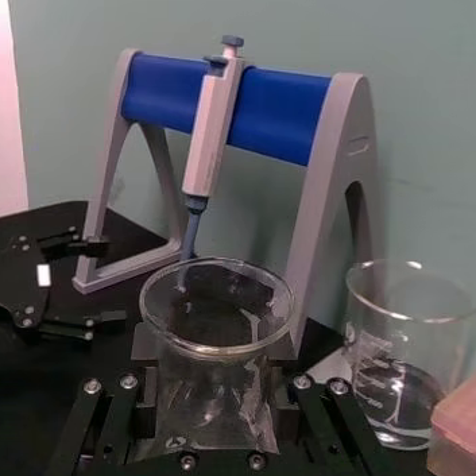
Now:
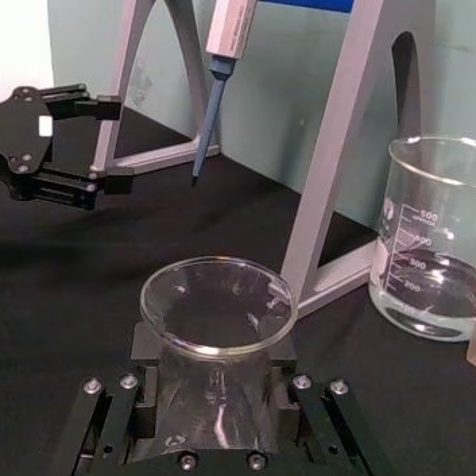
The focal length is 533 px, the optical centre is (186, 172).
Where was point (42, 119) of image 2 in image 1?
[40, 268]
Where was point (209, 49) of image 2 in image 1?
[185, 188]
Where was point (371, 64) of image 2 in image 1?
[327, 213]
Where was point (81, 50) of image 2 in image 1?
[54, 147]
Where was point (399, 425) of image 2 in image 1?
out of view
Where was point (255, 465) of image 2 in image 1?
on the gripper
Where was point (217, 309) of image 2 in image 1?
moved
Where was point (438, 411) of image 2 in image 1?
out of view
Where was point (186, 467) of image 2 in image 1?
on the gripper
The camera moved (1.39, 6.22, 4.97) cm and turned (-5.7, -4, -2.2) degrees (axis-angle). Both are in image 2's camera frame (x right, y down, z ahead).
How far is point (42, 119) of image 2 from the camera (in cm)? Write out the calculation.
Same point in image 1: (40, 268)
Lens distortion: small
Corrected for the turn = (40, 268) rotated by (5.7, 4, 2.2) degrees = (78, 208)
Shift in y = 208 - 119 = 89 px
Pixels from centre = 208 - 172 = 36 px
Depth = (focal length * move down - pixels from centre * move ahead) / shift = (533 * 6.22 - 36 * 4.97) / 89 = (3315.26 - 178.92) / 89 = 3136.34 / 89 = 35.2 cm
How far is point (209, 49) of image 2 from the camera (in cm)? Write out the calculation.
Same point in image 1: (185, 188)
Lens distortion: small
Corrected for the turn = (185, 188) rotated by (5.7, 4, 2.2) degrees = (223, 136)
Shift in y = 136 - 49 = 87 px
Pixels from centre = 136 - 172 = -36 px
Depth = (focal length * move down - pixels from centre * move ahead) / shift = (533 * 6.22 - (-36) * 4.97) / 87 = (3315.26 - (-178.92)) / 87 = 3494.18 / 87 = 40.2 cm
